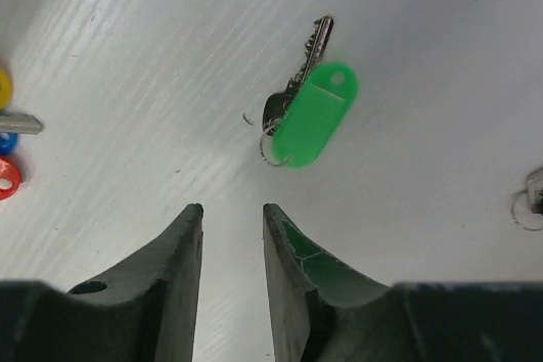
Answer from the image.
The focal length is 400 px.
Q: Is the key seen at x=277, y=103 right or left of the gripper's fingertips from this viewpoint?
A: right
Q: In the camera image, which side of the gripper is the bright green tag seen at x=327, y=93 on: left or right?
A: right
